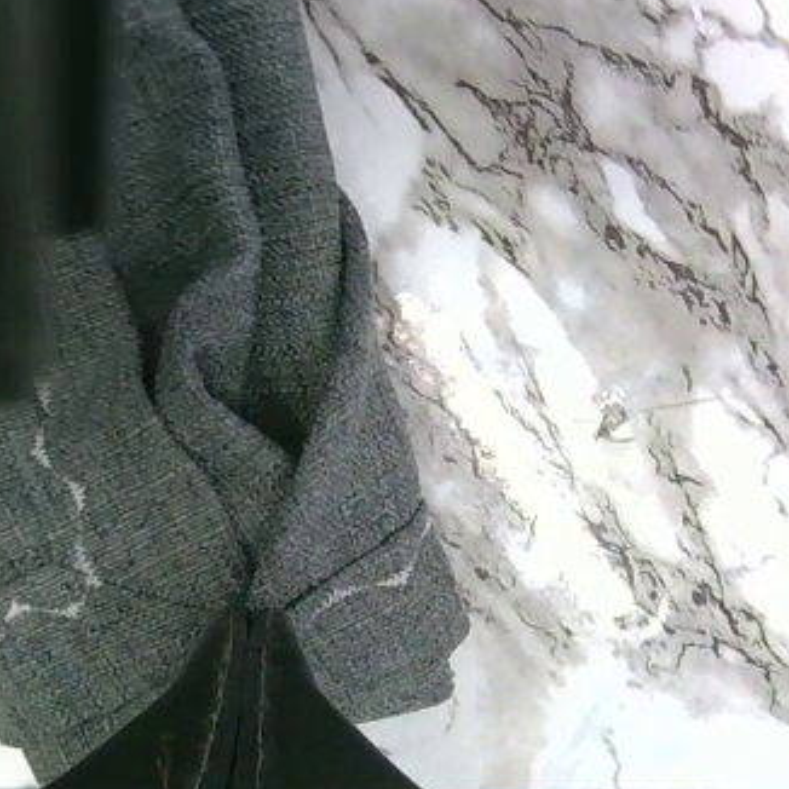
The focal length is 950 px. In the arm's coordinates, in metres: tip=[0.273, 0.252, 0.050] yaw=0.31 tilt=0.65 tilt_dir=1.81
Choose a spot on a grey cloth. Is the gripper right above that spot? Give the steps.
Grey cloth: pixel (206, 456)
Where the gripper would land: (251, 569)
Offset right in the picture ≈ -0.007 m
Offset up in the picture ≈ 0.027 m
Picture right, in the arm's axes = (cos(yaw), sin(yaw)) = (cos(0.31), sin(0.31)) = (0.952, 0.305)
Picture up, in the arm's axes = (-sin(yaw), cos(yaw)) = (-0.305, 0.952)
Move = offset right * picture right + offset up * picture up = -0.007 * (0.952, 0.305) + 0.027 * (-0.305, 0.952) = (-0.015, 0.024) m
Target = tip + move = (0.273, 0.252) + (-0.015, 0.024) = (0.258, 0.276) m
Length of the move = sqrt((-0.015)^2 + 0.024^2) = 0.028 m
Lined up (within 0.02 m)? 0.028 >= 0.02, so no
